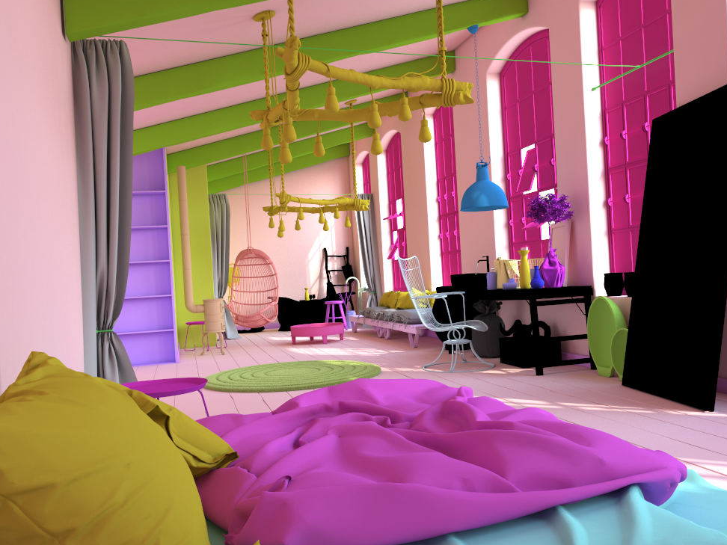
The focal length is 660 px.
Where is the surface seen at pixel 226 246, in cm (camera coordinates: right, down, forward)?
(-263, -50, 1277)

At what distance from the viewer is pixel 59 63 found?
4059 mm

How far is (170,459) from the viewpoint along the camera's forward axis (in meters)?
1.83

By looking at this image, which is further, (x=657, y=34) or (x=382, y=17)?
(x=382, y=17)

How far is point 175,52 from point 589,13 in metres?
3.95

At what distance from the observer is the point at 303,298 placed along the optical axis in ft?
49.2

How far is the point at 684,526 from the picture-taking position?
6.44ft

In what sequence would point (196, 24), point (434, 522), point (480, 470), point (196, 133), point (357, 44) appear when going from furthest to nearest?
point (196, 133) → point (357, 44) → point (196, 24) → point (480, 470) → point (434, 522)

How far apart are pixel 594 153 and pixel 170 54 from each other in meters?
4.09

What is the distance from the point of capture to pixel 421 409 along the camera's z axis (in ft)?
9.66

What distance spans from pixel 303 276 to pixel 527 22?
8.74 metres

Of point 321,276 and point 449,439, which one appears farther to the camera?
point 321,276

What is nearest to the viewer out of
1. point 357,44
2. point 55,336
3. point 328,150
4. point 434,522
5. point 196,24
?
point 434,522

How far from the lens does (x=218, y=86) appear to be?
647cm

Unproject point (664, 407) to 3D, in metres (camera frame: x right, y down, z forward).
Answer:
(2.08, 0.93, 4.55)

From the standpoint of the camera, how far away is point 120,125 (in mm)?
4673

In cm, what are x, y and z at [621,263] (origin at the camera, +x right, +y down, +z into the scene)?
(248, -9, 635)

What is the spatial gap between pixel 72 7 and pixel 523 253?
4.39m

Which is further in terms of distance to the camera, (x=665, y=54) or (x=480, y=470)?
(x=665, y=54)

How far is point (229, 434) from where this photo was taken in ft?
8.71

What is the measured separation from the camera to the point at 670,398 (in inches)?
187

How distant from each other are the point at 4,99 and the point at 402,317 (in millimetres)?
7495

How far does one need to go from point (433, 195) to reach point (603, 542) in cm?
906
